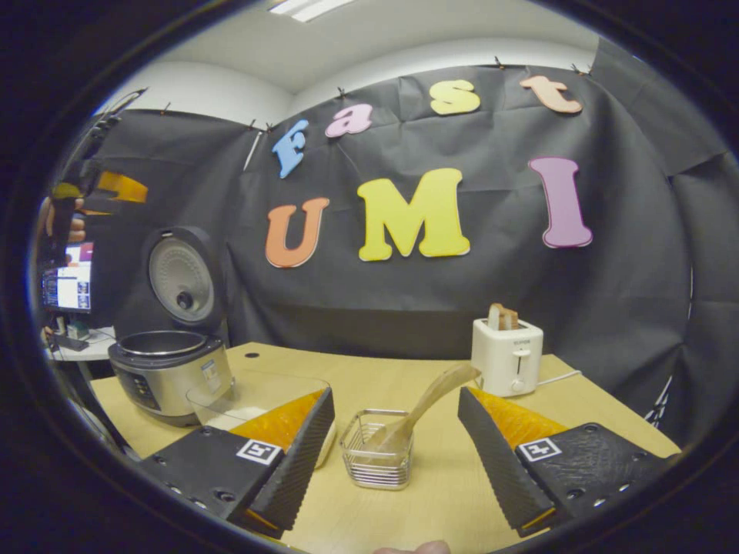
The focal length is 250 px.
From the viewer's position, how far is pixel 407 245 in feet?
2.423

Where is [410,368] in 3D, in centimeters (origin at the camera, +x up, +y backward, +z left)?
(-29.4, -67.0, -11.5)

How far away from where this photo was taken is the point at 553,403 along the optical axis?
34.2 cm

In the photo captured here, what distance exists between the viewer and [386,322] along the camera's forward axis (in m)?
0.766

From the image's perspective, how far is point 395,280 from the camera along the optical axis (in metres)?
0.754

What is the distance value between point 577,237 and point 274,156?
4.690 ft

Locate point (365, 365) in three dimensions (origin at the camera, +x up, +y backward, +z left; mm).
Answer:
(-299, -717, 15)

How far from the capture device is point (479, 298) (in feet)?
2.097

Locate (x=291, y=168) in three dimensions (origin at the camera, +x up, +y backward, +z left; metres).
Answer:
(0.608, -1.106, 0.388)

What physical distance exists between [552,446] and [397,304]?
0.695 metres

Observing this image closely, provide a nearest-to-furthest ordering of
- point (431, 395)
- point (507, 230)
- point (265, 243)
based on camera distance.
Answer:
1. point (431, 395)
2. point (507, 230)
3. point (265, 243)

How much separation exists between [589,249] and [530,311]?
266 millimetres

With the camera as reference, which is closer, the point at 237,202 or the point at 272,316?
the point at 272,316

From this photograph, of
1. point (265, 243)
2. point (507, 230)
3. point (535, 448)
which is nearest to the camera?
point (535, 448)

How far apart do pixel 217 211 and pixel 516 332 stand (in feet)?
4.694

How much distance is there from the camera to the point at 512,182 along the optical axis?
59.3 centimetres

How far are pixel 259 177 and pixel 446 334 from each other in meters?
1.267

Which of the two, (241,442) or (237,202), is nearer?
(241,442)

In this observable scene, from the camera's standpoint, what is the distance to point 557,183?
1.702 feet

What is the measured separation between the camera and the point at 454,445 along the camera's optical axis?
291 millimetres

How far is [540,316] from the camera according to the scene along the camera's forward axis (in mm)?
578

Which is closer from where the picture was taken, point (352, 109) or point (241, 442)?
point (241, 442)

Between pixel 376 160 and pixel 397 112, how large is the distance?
0.292 meters
